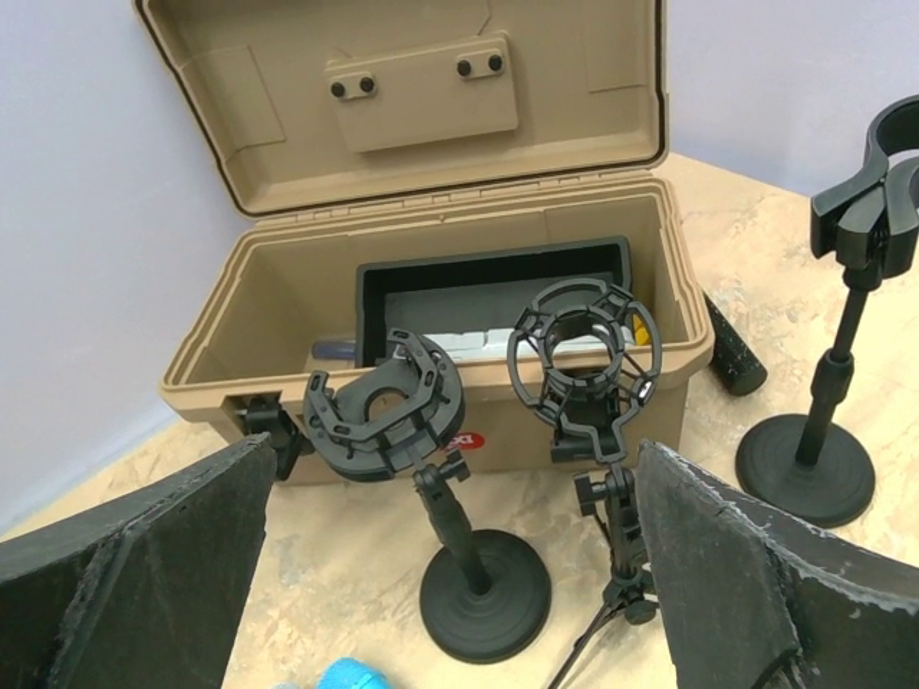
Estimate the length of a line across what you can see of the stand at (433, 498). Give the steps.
Actual size ≈ 24.3 cm
Edge pixels: (366, 374), (516, 652)
Size in pixels = √((516 - 366)² + (652 - 374)²) = 316 px
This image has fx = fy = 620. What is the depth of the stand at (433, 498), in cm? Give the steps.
Distance = focal length × actual size / size in pixels = 620 × 24.3 / 316 = 47.7 cm
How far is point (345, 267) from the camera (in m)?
0.666
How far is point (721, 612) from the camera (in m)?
0.095
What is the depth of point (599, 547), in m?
0.527
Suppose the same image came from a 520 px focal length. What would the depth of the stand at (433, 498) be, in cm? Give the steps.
Distance = focal length × actual size / size in pixels = 520 × 24.3 / 316 = 40.0 cm
